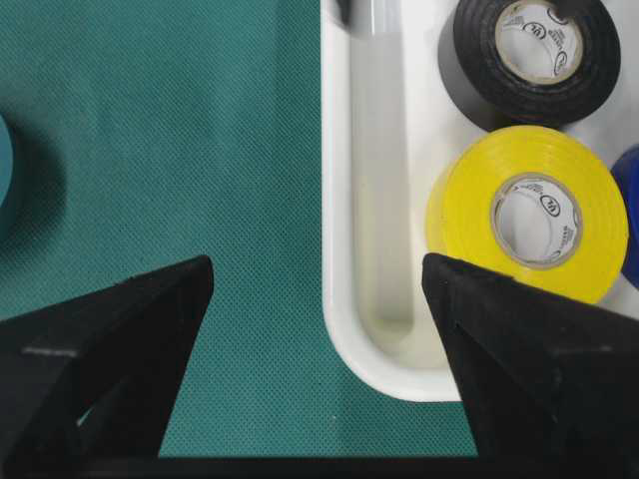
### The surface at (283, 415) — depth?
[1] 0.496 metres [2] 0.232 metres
[2]

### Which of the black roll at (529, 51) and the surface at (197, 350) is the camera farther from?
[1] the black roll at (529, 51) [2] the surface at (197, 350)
[1]

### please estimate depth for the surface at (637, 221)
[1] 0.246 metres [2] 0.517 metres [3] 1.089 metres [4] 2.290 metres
[1]

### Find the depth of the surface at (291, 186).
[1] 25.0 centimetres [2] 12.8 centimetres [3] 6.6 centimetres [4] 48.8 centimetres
[1]

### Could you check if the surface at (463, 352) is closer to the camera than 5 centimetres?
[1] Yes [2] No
[2]

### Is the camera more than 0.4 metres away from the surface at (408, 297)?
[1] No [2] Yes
[1]

